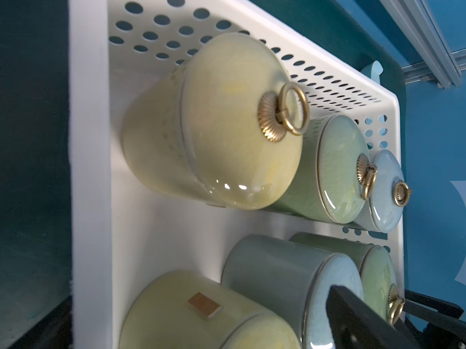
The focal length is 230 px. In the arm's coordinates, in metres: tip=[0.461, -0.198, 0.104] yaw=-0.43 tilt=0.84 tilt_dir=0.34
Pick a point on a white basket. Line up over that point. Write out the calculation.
White basket: at (143, 234)
Where the gripper would land: (140, 246)
Offset right in the picture ≈ 0.001 m
Offset up in the picture ≈ 0.007 m
Picture right, in the arm's axes = (cos(yaw), sin(yaw)) = (cos(-0.43), sin(-0.43)) = (0.909, -0.417)
Picture up, in the arm's axes = (-sin(yaw), cos(yaw)) = (0.417, 0.909)
Move = offset right * picture right + offset up * picture up = 0.001 * (0.909, -0.417) + 0.007 * (0.417, 0.909) = (0.004, 0.006) m
Goal = tip + move = (0.461, -0.198) + (0.004, 0.006) = (0.465, -0.192) m
Distance to move = sqrt(0.004^2 + 0.006^2) = 0.007 m
Lined up to begin with (within 0.02 m)? 0.007 < 0.02, so yes
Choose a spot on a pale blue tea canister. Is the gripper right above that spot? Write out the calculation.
Pale blue tea canister: at (284, 273)
Where the gripper would land: (140, 246)
Offset right in the picture ≈ 0.082 m
Offset up in the picture ≈ -0.020 m
Picture right, in the arm's axes = (cos(yaw), sin(yaw)) = (cos(-0.43), sin(-0.43)) = (0.909, -0.417)
Picture up, in the arm's axes = (-sin(yaw), cos(yaw)) = (0.417, 0.909)
Move = offset right * picture right + offset up * picture up = 0.082 * (0.909, -0.417) + (-0.020) * (0.417, 0.909) = (0.066, -0.052) m
Goal = tip + move = (0.461, -0.198) + (0.066, -0.052) = (0.527, -0.250) m
Distance to move = sqrt(0.066^2 + (-0.052)^2) = 0.084 m
Lined up (within 0.02 m)? 0.084 >= 0.02, so no
